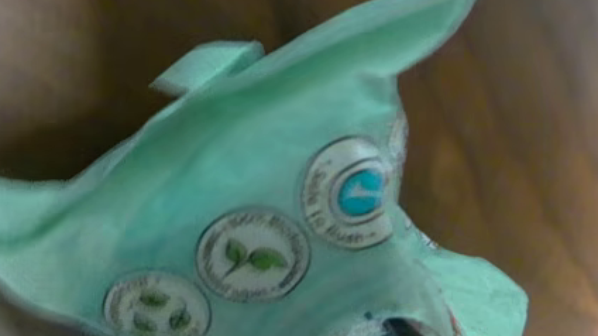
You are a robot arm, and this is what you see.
Please report the distance between the lens and the spot at (508, 141). Reply in plain English. It's about 14.1 centimetres away.
From the camera, how far is the spot at (367, 187)? Reply in plain English. Somewhere near 7.5 centimetres.
At what distance from the camera does the spot at (247, 194) appear? Reply in plain English. That's 7.1 centimetres.
Find the depth of the spot at (169, 319). Reply in plain English. Close to 7.4 centimetres.
